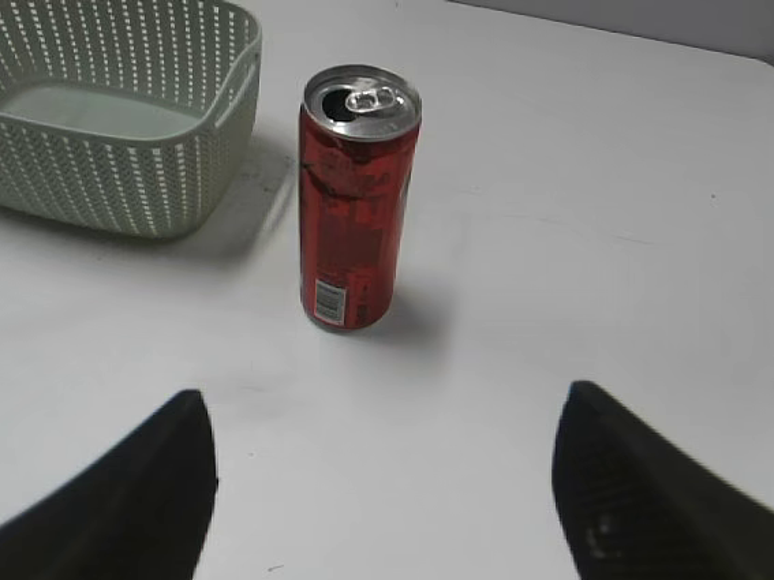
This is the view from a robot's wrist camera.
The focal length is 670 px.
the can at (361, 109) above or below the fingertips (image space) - above
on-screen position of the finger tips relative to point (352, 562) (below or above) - above
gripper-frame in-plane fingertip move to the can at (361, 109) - left 1 centimetre, up 3 centimetres
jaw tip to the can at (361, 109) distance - 21 centimetres
